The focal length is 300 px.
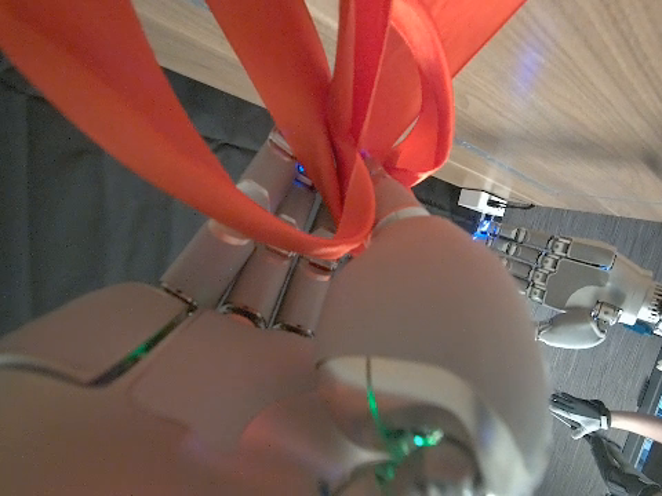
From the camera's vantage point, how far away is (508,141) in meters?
0.40

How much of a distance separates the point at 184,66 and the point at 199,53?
0.09m

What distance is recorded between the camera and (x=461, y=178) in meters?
0.75

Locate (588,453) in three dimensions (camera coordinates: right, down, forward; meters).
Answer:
(1.355, 1.003, 1.511)

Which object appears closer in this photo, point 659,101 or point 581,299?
point 659,101

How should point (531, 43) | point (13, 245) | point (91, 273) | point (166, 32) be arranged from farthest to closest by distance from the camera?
point (91, 273) → point (13, 245) → point (166, 32) → point (531, 43)

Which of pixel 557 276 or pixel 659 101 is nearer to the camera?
pixel 659 101

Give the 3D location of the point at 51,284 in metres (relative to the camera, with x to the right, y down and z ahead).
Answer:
(-0.501, 0.062, 0.578)

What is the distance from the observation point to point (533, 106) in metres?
0.29

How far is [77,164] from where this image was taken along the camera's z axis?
537mm

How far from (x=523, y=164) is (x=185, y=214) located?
2.070ft

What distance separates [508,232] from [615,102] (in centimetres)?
22.6

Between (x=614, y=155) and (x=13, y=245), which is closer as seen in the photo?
(x=614, y=155)

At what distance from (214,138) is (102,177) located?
19.8 centimetres

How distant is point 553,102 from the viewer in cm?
26.8

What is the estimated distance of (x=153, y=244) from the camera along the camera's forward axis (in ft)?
2.08

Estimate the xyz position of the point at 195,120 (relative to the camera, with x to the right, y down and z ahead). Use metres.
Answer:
(-0.250, -0.218, 0.589)

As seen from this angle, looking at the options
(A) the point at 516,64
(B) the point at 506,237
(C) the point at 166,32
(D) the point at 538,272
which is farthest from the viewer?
(B) the point at 506,237

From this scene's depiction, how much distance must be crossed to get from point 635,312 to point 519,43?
1.047 feet

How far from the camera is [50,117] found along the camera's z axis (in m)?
0.50

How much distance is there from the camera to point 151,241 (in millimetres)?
629

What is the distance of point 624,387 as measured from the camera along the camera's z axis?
1423 millimetres

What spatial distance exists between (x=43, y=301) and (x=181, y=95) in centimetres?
42.4
